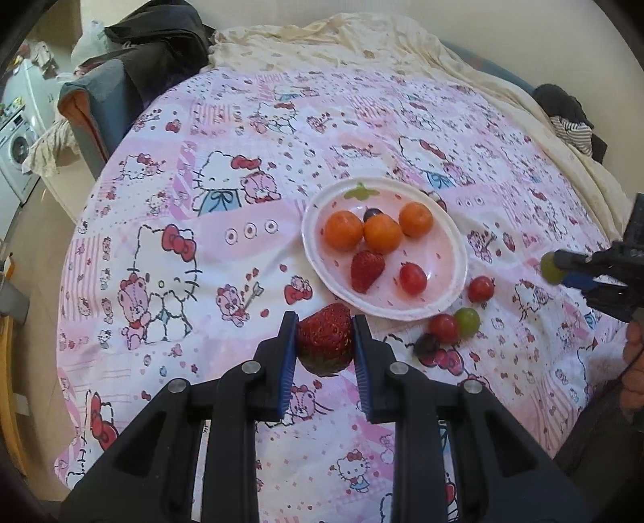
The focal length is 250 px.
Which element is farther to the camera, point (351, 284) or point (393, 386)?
point (351, 284)

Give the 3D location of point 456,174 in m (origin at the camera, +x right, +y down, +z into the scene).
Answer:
(0.223, -0.141, 0.356)

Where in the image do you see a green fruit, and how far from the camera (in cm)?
(468, 321), 21.9 cm

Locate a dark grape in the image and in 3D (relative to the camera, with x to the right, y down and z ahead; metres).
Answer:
(427, 344), at (0.099, 0.082, 0.211)

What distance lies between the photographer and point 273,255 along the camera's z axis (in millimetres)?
250

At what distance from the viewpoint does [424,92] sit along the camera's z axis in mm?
603

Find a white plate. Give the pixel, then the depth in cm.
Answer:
(451, 290), 24.1 cm

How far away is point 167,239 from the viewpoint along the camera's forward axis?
0.734 ft

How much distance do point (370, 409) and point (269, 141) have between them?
38.2cm

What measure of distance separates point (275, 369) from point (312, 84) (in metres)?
0.675

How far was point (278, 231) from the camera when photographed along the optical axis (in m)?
0.262

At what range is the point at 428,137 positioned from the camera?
0.416 metres

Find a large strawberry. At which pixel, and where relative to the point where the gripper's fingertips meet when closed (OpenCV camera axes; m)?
(326,342), offset (0.002, 0.002, -0.025)

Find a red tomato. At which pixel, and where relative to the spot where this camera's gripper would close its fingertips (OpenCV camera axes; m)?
(413,279), offset (0.093, -0.014, 0.113)

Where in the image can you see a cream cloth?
(362, 44)

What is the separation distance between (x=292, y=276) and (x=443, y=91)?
0.874m

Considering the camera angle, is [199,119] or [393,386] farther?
[199,119]

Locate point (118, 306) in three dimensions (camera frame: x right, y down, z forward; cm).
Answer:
(-21.1, 4.9, 18.7)

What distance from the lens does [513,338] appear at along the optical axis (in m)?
0.219

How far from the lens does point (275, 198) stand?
0.280 metres

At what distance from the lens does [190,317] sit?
20.7 centimetres

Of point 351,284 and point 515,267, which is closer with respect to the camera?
point 351,284

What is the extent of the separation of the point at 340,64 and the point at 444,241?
810mm
